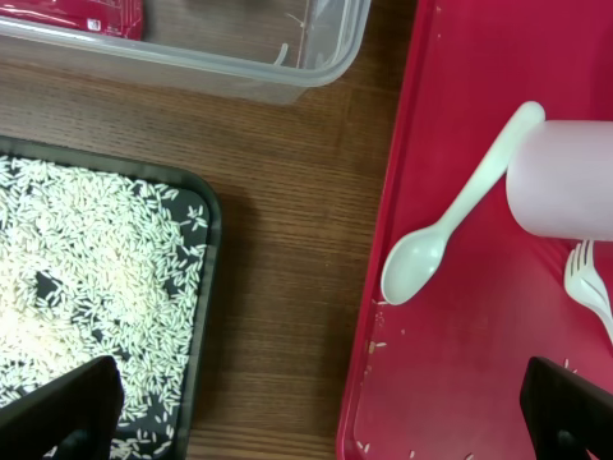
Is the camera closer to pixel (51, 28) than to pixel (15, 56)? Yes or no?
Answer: yes
